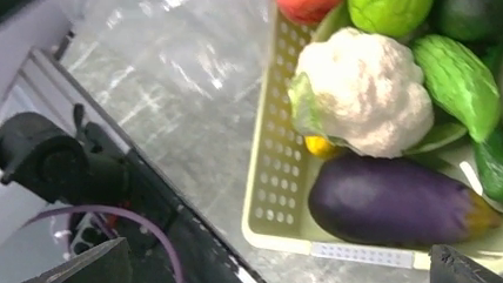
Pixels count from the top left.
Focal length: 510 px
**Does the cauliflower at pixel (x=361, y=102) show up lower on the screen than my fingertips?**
no

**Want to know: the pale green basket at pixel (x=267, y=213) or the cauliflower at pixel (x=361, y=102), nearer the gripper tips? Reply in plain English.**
closer: the cauliflower

